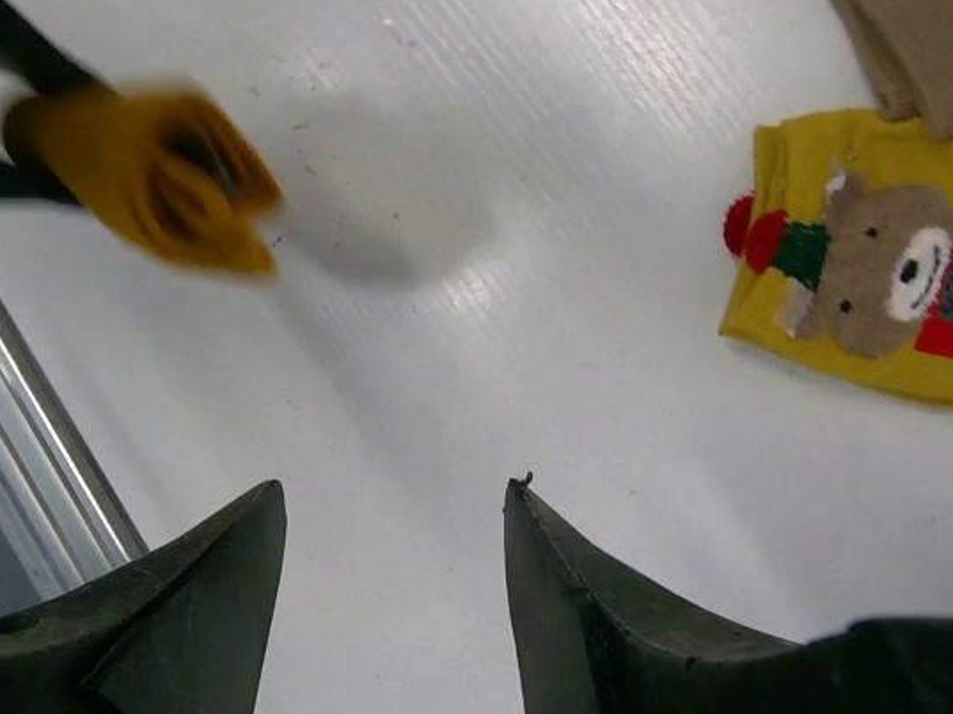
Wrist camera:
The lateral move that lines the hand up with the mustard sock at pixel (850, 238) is 139 millimeters to the right.
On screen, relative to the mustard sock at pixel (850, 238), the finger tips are lower.
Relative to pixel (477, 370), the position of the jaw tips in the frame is lower.
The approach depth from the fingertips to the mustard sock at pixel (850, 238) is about 98 millimeters.
